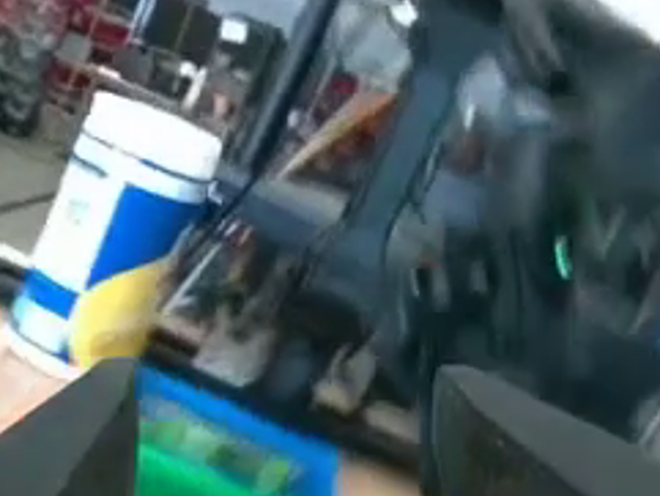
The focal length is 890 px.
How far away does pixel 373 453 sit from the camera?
77.3 cm

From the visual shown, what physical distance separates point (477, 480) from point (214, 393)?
644mm

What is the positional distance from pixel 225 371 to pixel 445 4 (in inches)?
13.59

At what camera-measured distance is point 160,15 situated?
4.229 meters

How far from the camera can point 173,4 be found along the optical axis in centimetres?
422.7

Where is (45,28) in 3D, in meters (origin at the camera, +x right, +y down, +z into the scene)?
(-1.385, -1.064, 4.150)

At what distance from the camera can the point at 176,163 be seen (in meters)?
0.633

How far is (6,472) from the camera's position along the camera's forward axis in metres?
0.072

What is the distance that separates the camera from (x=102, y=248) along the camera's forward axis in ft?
2.082

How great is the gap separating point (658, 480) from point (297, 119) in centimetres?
116.2

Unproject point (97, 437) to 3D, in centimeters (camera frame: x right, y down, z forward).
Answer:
(-2.2, 1.8, 8.0)

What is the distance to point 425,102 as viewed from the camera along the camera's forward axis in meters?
0.693

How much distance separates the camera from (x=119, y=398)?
0.297 ft

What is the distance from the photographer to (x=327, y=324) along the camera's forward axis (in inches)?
29.55

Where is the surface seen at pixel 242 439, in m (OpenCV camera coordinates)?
(-0.058, 0.123, 0.567)
